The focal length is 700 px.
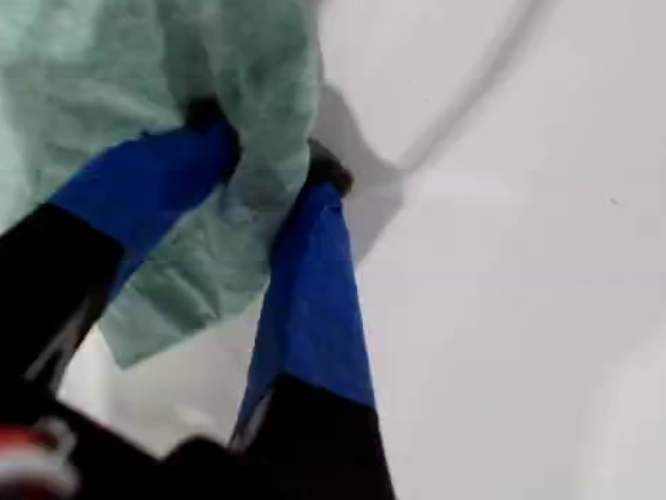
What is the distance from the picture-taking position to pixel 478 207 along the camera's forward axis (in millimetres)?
198

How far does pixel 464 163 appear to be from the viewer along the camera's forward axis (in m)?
0.191

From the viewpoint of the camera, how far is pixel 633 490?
0.807 ft

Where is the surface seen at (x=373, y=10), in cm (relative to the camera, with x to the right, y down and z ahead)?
(1.0, -6.0, 17.3)

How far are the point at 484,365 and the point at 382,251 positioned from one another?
0.171 feet

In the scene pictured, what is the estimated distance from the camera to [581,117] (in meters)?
0.179

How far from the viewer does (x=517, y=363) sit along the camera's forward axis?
22.6cm

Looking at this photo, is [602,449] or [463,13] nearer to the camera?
[463,13]

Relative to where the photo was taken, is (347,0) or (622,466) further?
(622,466)

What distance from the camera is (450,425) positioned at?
245 mm

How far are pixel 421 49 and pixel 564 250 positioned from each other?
0.230 ft

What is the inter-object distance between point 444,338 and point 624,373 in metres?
0.053

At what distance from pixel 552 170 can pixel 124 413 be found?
0.182m

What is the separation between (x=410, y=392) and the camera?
0.789ft

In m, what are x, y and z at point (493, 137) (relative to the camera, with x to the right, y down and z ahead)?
(0.042, -0.030, 0.186)

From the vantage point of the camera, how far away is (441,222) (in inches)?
7.98

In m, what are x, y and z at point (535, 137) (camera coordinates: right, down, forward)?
(0.052, -0.029, 0.184)

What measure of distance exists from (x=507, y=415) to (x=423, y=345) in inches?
1.49

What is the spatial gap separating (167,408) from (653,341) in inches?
6.59

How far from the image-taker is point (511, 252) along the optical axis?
20.4 cm
